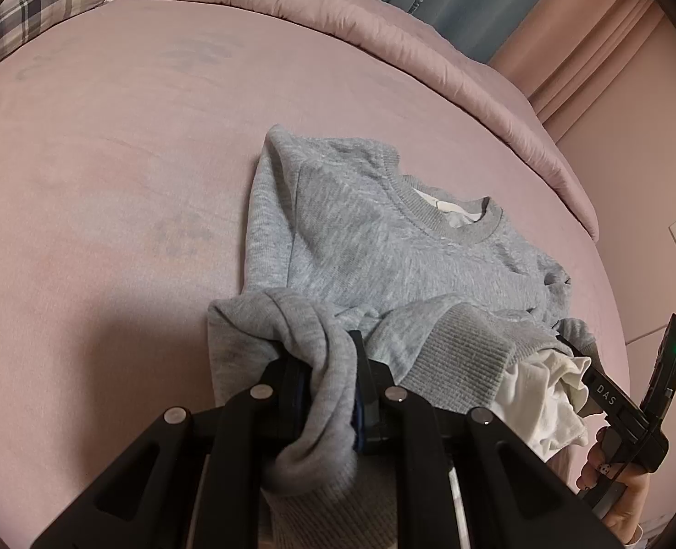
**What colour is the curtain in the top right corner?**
The curtain is a pinkish peach colour.

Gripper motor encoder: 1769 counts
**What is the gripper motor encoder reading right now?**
1769 counts

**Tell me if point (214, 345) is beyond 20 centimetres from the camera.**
no

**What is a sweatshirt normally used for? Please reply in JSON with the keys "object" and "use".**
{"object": "sweatshirt", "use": "worn on the upper body to keep warm"}

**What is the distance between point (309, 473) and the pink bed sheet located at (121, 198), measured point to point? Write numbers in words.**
fifteen centimetres

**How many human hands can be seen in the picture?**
One hand

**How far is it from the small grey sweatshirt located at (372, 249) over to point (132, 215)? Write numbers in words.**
thirteen centimetres

